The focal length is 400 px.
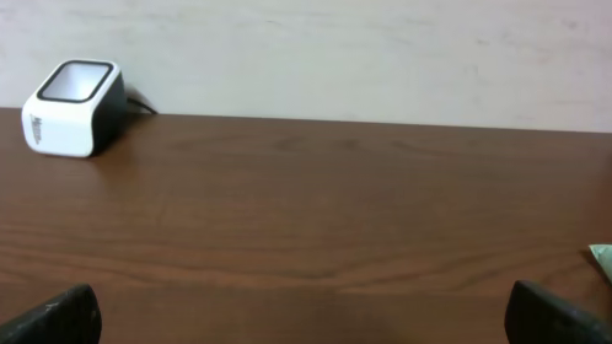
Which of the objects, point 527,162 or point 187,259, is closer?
point 187,259

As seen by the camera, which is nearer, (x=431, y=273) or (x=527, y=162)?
(x=431, y=273)

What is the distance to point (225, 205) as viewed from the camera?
1.361ft

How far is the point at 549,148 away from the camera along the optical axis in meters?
0.588

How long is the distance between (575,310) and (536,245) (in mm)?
360

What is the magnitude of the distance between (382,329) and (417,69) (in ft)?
1.370

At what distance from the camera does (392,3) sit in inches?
21.52

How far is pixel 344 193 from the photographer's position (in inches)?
17.64

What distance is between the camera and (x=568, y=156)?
0.567 m

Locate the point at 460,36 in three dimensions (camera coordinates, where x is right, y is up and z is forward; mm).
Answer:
(219, 194, 573)

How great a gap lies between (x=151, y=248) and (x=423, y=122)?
0.457 m

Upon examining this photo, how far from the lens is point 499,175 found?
508 millimetres

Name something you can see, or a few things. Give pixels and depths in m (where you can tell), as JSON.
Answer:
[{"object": "dark cable", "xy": [135, 106]}, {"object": "plain pale wall", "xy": [337, 31], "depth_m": 0.561}]

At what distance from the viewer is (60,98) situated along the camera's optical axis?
0.462 meters

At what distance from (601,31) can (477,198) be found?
347 millimetres

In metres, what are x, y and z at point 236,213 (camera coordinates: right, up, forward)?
(-0.071, -0.042, 0.405)

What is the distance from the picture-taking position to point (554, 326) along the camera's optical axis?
0.079 meters

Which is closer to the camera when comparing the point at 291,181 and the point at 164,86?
the point at 291,181
